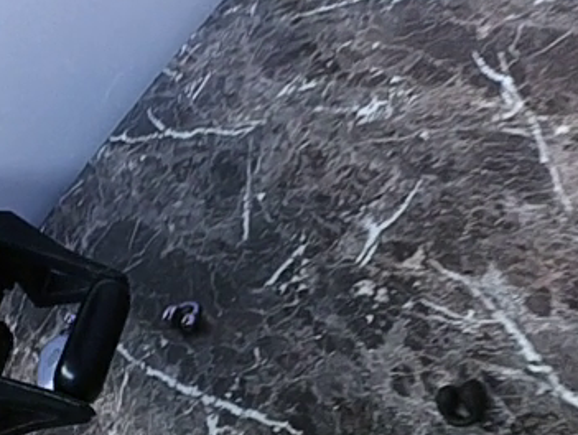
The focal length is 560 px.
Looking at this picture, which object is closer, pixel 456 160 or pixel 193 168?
pixel 456 160

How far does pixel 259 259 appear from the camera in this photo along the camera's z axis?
0.415 m

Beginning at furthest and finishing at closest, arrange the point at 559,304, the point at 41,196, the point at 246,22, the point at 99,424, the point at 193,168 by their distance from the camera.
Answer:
the point at 41,196 > the point at 246,22 > the point at 193,168 > the point at 99,424 > the point at 559,304

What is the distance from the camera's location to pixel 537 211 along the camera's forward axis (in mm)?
306

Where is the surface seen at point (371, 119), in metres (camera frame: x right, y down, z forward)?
(0.065, -0.076, 0.435)

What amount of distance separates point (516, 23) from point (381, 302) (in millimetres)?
244

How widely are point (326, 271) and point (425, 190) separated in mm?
84

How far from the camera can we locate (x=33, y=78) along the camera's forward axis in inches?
26.84

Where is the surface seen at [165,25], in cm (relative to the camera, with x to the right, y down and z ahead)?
(-17.3, -28.2, 77.9)

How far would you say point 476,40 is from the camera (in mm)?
416

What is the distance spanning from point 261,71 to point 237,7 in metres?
0.194

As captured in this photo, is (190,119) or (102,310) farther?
(190,119)

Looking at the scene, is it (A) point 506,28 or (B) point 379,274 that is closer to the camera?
(B) point 379,274

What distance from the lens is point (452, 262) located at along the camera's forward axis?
0.320 meters

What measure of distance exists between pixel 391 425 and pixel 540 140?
7.63 inches

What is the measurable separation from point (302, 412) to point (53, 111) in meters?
0.573

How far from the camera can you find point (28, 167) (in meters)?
0.706

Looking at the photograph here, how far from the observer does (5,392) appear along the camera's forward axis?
0.720ft

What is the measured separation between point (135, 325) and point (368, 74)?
287mm

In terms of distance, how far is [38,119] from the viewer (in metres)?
0.699

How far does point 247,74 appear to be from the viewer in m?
0.590

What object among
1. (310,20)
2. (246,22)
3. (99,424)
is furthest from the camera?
(246,22)

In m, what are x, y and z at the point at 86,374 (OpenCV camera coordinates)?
(-0.090, 0.071, 0.235)
